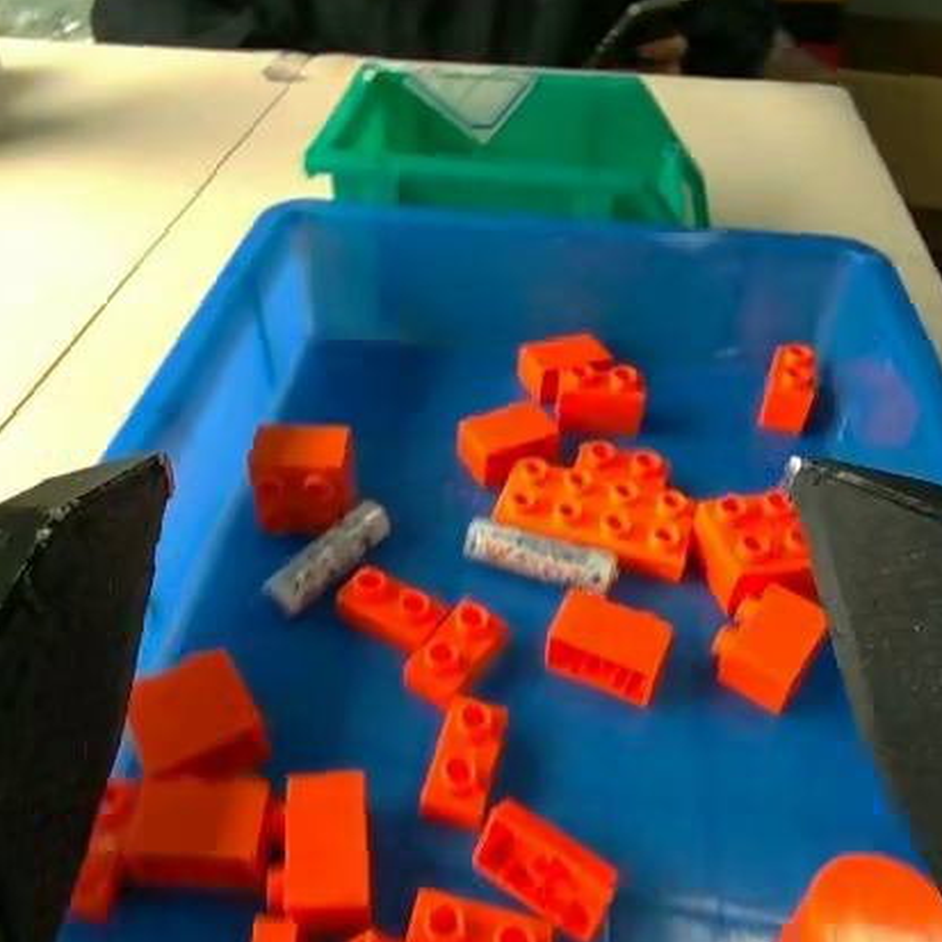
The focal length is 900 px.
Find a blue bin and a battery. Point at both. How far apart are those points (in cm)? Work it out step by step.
Blue bin: pixel (377, 320), depth ≈ 36.9 cm
Battery: pixel (528, 555), depth ≈ 26.6 cm
Offset in the image plane ≈ 9.4 cm
Depth offset = 36.9 - 26.6 = 10.3 cm
Total distance = √(offset in the image plane² + depth offset²) = √(9.4² + 10.3²) = 13.9 cm
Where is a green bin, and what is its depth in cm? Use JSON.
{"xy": [585, 144], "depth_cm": 45.0}
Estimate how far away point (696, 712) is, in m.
0.237
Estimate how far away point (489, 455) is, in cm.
29.7
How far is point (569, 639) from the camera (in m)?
0.240
